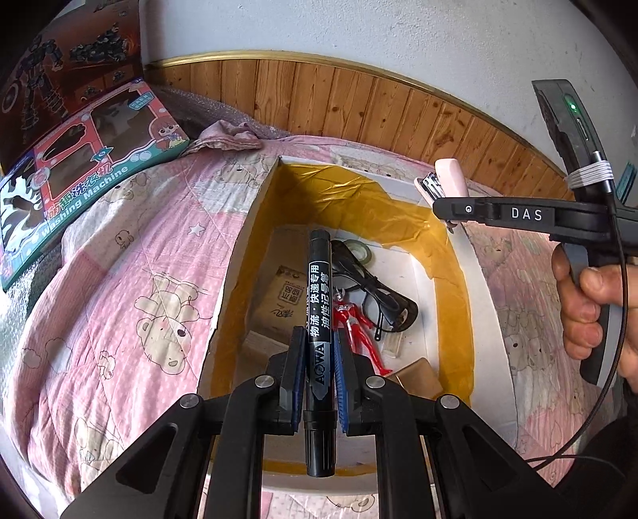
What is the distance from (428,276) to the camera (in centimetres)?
31.5

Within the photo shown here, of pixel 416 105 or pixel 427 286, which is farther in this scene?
pixel 416 105

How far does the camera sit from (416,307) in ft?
0.912

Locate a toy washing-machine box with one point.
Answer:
[88, 176]

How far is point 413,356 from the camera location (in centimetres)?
27.0

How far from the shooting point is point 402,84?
16.95 inches

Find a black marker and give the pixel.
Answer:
[319, 319]

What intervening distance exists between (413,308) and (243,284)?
193 millimetres

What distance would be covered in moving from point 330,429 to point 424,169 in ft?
2.167

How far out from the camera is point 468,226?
474 millimetres

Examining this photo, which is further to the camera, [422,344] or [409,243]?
[409,243]

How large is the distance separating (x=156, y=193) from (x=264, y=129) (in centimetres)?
32.9

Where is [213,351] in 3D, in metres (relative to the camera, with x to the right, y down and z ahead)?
(-0.068, 0.052, 0.143)

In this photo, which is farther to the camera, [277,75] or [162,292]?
[277,75]

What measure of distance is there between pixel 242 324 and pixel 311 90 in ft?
1.769

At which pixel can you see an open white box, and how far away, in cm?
[239, 256], 19.3 cm

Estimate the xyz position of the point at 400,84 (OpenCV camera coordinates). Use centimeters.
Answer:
(19.1, -43.9, 43.1)

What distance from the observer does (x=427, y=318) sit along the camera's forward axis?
0.296m

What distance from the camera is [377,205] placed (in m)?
0.311

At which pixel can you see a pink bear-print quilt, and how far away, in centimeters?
(132, 280), 26.4 centimeters

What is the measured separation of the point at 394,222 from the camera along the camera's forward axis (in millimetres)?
331
